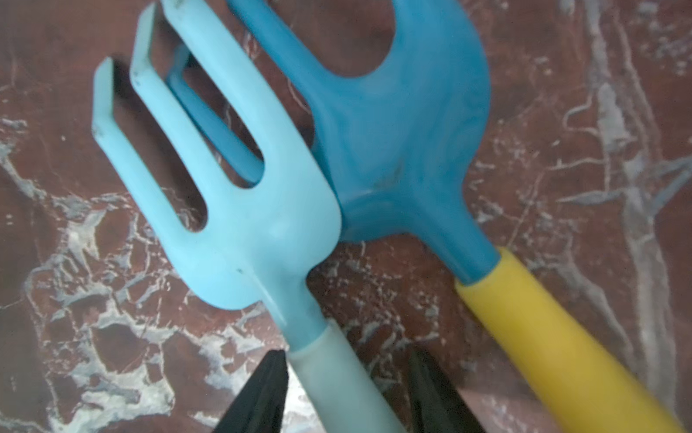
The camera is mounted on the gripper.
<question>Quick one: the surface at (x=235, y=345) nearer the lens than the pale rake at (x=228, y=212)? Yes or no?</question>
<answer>no</answer>
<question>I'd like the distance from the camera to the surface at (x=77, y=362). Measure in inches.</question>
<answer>5.2</answer>
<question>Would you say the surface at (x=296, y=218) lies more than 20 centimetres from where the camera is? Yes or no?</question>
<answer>no</answer>
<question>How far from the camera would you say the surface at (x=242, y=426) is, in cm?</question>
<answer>6.7</answer>
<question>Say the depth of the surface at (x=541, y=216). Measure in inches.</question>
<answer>3.4</answer>
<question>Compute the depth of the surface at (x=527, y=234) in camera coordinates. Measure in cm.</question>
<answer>8.9</answer>
